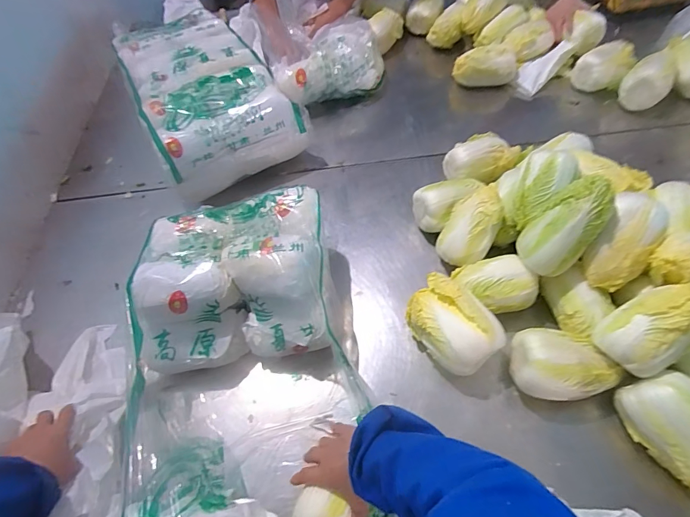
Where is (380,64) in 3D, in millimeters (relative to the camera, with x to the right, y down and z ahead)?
(106, -575, 1179)

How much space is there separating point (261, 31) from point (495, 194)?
3.158 feet

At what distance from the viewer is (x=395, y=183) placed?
96.1 cm

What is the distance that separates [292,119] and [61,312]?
0.664 m

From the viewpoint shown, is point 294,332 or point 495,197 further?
point 495,197

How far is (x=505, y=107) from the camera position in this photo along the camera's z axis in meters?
1.133

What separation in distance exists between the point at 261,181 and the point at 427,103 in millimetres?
529

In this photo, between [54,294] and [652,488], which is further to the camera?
[54,294]

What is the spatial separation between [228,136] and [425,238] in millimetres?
498

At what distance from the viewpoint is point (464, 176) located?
2.825 ft

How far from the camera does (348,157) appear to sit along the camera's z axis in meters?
1.041

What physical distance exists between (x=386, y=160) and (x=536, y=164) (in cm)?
39.3

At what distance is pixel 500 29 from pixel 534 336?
3.169ft

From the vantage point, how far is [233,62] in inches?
39.88

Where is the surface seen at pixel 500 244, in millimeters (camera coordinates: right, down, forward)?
(309, -27, 789)

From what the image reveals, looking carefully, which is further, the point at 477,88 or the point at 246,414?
the point at 477,88

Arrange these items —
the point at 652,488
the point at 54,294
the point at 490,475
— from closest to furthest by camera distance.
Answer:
the point at 490,475 < the point at 652,488 < the point at 54,294

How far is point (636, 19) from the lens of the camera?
1.208m

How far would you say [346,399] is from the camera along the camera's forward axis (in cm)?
68.0

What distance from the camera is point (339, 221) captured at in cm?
90.7

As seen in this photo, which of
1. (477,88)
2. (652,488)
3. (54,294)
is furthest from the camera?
(477,88)

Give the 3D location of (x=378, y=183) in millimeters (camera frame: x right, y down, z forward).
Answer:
(83, -182, 967)

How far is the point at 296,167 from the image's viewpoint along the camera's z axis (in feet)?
3.391
